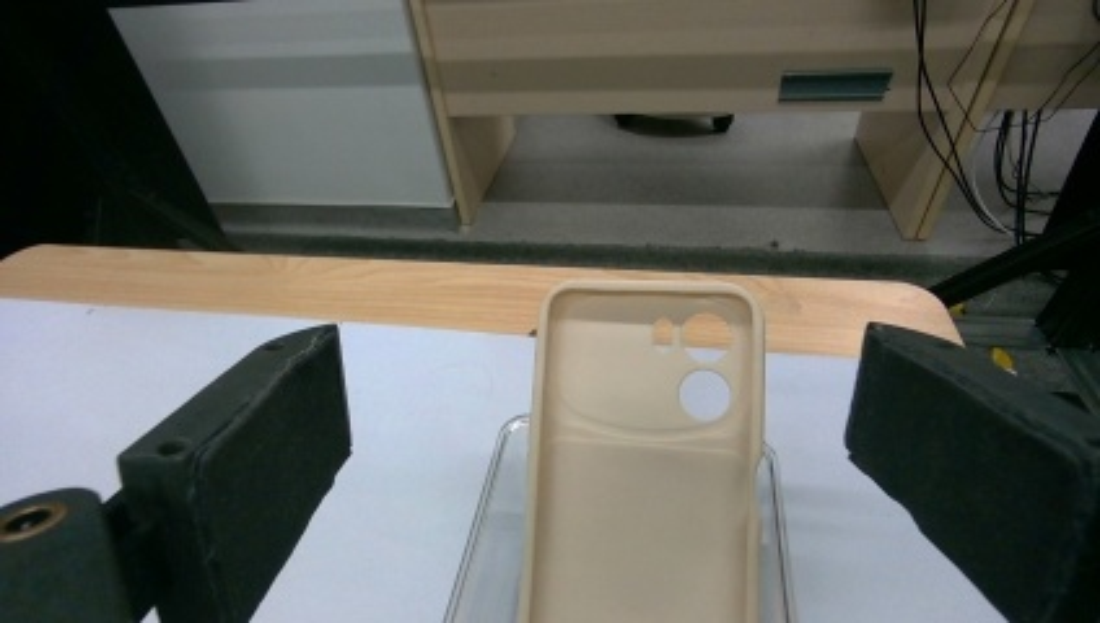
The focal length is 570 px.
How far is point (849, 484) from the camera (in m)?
0.26
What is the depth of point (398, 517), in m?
0.27
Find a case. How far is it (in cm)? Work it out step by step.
Location: (644, 455)
Opposite edges: (531, 450), (762, 456)
Size in the image = sqrt((762 - 531)^2 + (456 - 450)^2) = 231 px
Real size ≈ 8.0 cm
Distance = focal length * real size / size in the image = 570 * 8.0 / 231 = 19.7 cm
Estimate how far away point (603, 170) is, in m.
1.78
